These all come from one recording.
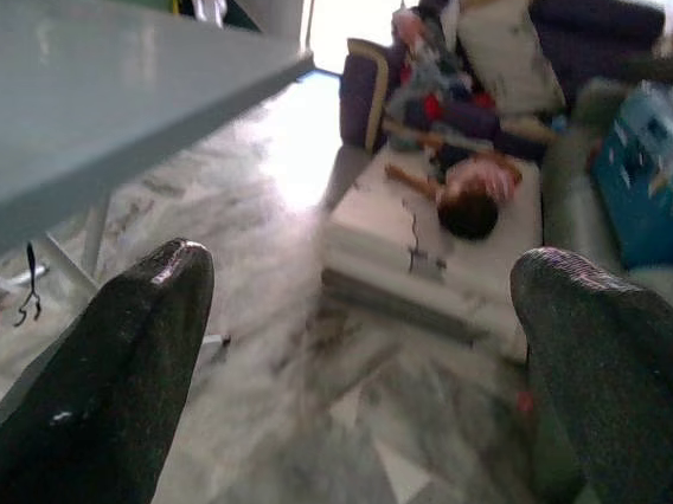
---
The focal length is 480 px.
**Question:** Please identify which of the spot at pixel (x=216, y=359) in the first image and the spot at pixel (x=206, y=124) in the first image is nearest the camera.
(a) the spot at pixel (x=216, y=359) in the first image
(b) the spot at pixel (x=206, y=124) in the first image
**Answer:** (b) the spot at pixel (x=206, y=124) in the first image

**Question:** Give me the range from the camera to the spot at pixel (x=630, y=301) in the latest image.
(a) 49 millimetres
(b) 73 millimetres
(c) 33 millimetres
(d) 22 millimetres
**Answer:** (b) 73 millimetres

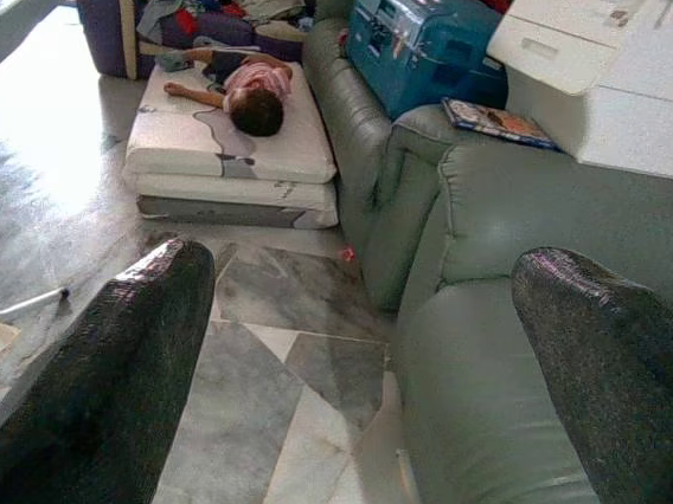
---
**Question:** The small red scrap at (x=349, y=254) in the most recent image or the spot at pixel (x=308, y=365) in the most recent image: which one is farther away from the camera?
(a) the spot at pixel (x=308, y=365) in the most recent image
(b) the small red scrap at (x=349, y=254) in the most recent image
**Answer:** (b) the small red scrap at (x=349, y=254) in the most recent image

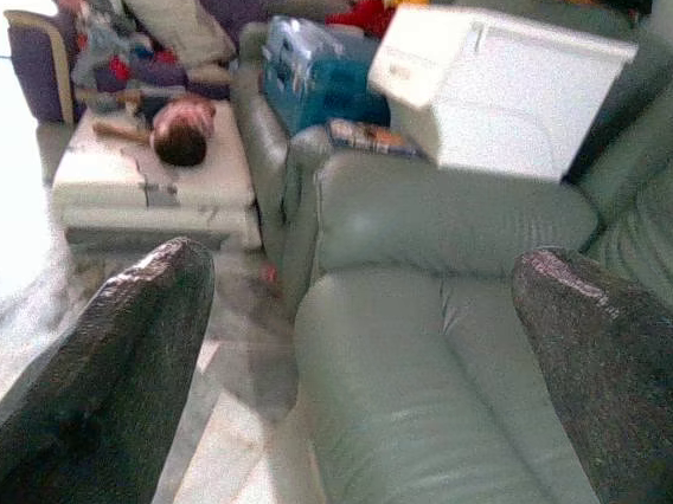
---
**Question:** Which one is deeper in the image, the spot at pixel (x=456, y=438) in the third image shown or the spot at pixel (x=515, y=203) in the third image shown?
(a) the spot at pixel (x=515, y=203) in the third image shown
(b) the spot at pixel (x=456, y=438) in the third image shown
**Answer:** (a) the spot at pixel (x=515, y=203) in the third image shown

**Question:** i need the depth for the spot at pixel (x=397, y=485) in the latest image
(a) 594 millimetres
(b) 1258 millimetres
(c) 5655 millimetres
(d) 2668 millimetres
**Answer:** (a) 594 millimetres

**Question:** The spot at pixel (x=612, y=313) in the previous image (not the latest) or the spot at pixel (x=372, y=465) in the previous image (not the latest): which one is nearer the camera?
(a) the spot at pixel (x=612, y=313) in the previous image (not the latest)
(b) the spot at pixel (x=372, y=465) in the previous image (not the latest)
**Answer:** (a) the spot at pixel (x=612, y=313) in the previous image (not the latest)

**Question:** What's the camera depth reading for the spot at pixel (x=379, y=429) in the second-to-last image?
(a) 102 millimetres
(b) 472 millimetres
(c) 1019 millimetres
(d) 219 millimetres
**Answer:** (c) 1019 millimetres

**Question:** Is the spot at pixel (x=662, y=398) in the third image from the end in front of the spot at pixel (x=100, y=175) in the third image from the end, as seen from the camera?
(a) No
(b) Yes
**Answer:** (b) Yes

